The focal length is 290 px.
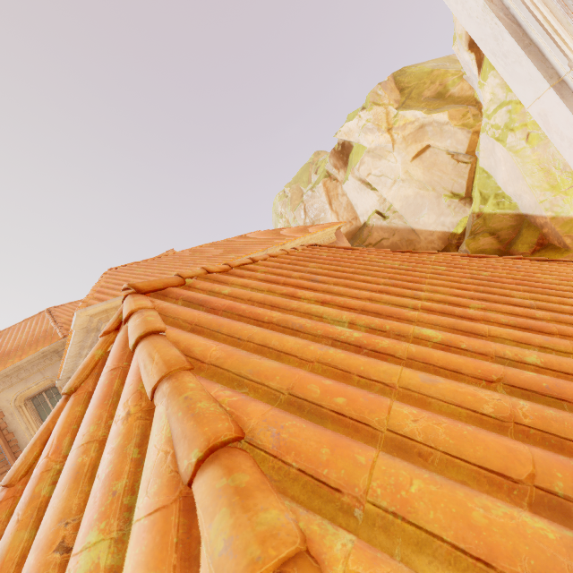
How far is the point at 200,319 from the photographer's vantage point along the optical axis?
1684 mm

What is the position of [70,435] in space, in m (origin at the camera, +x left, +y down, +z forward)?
(1.01, 0.70, 1.34)

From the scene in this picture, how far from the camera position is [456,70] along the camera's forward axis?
14.2m

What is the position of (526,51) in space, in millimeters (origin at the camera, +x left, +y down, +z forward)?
(-4828, -4720, 5754)

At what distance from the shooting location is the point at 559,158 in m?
8.30

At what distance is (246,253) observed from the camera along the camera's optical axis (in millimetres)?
9211

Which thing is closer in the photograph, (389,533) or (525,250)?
(389,533)

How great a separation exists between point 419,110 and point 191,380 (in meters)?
17.3

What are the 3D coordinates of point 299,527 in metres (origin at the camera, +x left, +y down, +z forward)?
(-0.03, 0.52, 0.62)

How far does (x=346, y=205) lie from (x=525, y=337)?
20.7 metres

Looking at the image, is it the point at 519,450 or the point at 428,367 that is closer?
the point at 519,450

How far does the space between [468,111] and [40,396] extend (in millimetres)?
22064

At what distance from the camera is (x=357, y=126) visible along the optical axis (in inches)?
658

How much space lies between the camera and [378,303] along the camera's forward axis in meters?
2.17

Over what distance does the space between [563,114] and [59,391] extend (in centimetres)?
1754

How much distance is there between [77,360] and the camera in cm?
809

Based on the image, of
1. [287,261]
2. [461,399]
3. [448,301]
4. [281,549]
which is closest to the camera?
[281,549]

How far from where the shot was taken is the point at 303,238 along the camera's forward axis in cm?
1154

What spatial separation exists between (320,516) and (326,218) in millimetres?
22808

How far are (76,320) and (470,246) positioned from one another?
12.8m

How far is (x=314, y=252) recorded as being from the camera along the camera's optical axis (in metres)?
4.14

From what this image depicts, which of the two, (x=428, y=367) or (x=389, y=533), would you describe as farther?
(x=428, y=367)

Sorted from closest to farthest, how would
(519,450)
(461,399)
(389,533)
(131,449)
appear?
(389,533) < (519,450) < (131,449) < (461,399)
